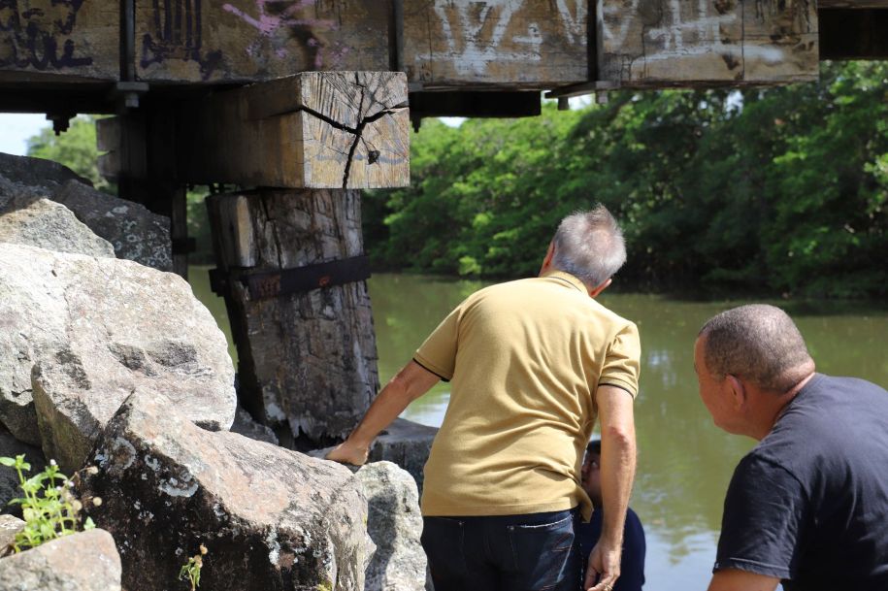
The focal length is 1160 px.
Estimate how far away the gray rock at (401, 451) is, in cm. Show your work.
Edges: (437, 427), (420, 492)
True size ≈ 26.3 cm
Size in the image = √((437 - 420)² + (492 - 427)²) = 67 px
Depth = focal length × true size / size in the image = 1160 × 26.3 / 67 = 455.3 cm
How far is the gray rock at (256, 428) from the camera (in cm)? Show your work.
Edges: (233, 424), (279, 442)
True size ≈ 18.5 cm
Size in the image = √((279 - 233)² + (442 - 424)²) = 49 px
Depth = focal length × true size / size in the image = 1160 × 18.5 / 49 = 438.0 cm
